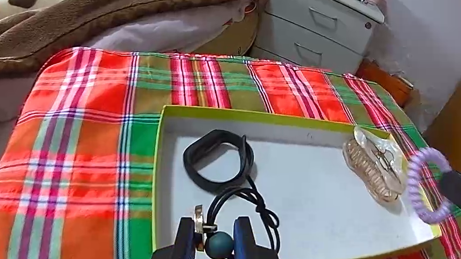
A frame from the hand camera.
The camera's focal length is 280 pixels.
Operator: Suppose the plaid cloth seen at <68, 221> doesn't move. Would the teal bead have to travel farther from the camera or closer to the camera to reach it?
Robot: farther
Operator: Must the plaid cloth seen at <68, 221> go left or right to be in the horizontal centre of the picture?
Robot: right
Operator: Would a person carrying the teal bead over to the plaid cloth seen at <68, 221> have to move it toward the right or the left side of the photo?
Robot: left
